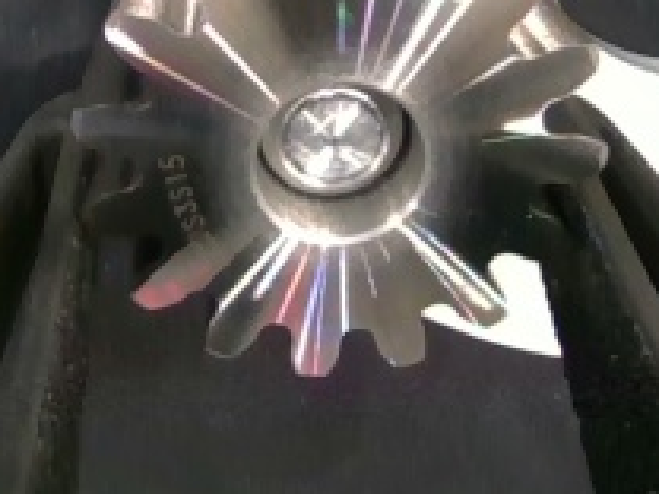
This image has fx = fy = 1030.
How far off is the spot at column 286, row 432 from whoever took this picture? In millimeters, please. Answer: 163 mm
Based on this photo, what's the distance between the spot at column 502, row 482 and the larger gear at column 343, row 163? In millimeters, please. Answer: 88 mm
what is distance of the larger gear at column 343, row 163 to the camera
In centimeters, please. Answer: 10.2 cm
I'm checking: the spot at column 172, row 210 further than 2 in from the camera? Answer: Yes
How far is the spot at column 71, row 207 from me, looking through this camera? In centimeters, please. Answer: 9.8 cm
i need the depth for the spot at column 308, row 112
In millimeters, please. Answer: 100 mm
